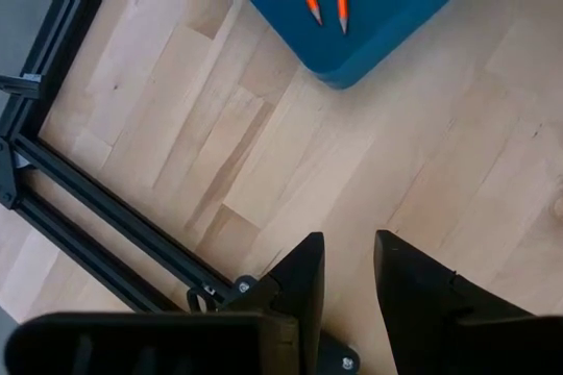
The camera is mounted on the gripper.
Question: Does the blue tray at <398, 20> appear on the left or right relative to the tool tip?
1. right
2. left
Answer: 1.

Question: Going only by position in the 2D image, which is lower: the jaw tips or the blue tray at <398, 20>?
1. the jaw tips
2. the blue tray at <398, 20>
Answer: 1.

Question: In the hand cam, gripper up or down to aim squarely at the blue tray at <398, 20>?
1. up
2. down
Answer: 1.

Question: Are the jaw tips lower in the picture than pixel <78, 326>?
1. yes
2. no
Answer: 2.

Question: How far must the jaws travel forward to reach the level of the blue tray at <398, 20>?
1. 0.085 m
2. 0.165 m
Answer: 2.

